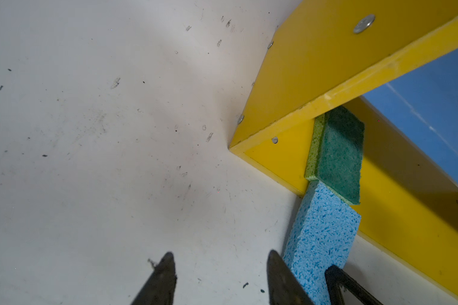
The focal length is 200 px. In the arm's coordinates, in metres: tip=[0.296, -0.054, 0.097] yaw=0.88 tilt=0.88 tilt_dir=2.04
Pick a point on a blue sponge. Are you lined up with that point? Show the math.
Blue sponge: at (324, 231)
Where the gripper would land if it went straight down: (171, 241)
Offset right in the image ≈ 0.159 m
Offset up in the image ≈ 0.003 m
Image right, in the arm's axes = (cos(yaw), sin(yaw)) = (cos(0.88), sin(0.88)) = (0.637, 0.771)
Image up, in the arm's axes = (-sin(yaw), cos(yaw)) = (-0.771, 0.637)
Move = offset right · image right + offset up · image up = 0.159 · (0.637, 0.771) + 0.003 · (-0.771, 0.637) = (0.099, 0.124) m
Target = tip + move = (0.296, -0.054) + (0.099, 0.124) = (0.395, 0.070) m
Length of the move = √(0.099² + 0.124²) = 0.159 m
Lined up (within 0.02 m)? 0.159 ≥ 0.02, so no
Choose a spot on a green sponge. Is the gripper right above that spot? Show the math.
Green sponge: at (336, 150)
Where the gripper would land if it went straight down: (171, 241)
Offset right in the image ≈ 0.184 m
Offset up in the image ≈ 0.088 m
Image right, in the arm's axes = (cos(yaw), sin(yaw)) = (cos(0.88), sin(0.88)) = (0.637, 0.771)
Image up, in the arm's axes = (-sin(yaw), cos(yaw)) = (-0.771, 0.637)
Move = offset right · image right + offset up · image up = 0.184 · (0.637, 0.771) + 0.088 · (-0.771, 0.637) = (0.049, 0.198) m
Target = tip + move = (0.296, -0.054) + (0.049, 0.198) = (0.345, 0.144) m
Length of the move = √(0.049² + 0.198²) = 0.204 m
Lined up (within 0.02 m)? 0.204 ≥ 0.02, so no
